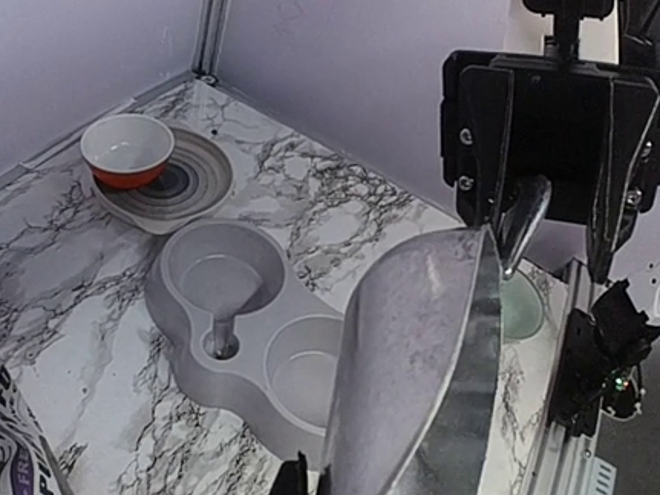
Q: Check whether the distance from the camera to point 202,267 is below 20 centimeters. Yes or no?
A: No
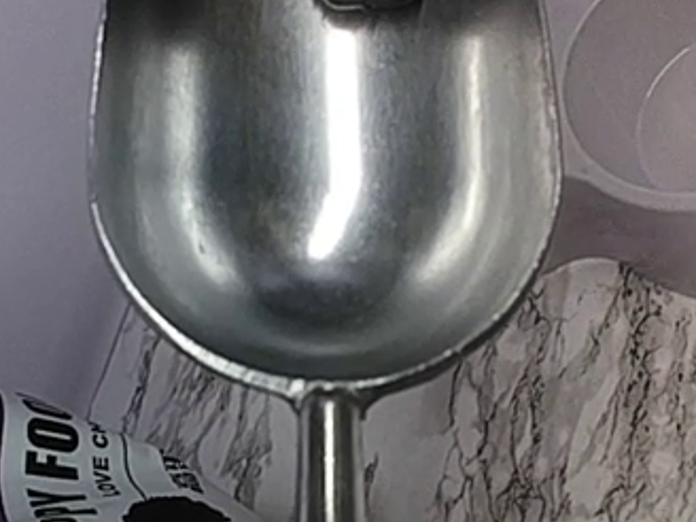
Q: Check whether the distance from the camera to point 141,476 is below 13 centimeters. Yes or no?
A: No
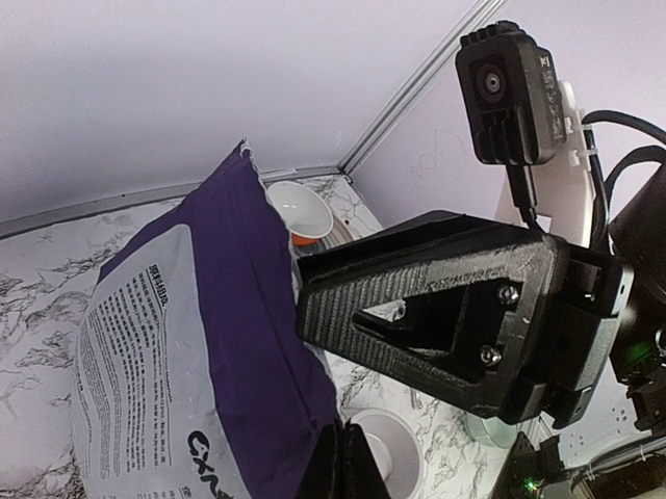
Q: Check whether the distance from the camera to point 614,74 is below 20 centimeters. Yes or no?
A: No
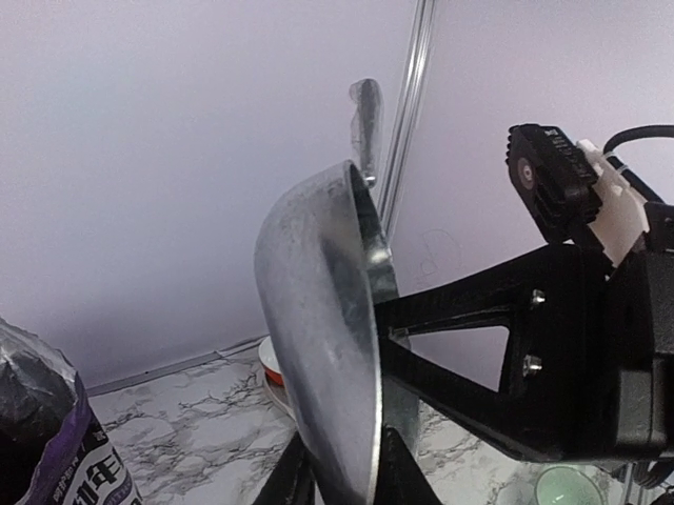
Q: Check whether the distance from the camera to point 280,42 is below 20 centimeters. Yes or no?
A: No
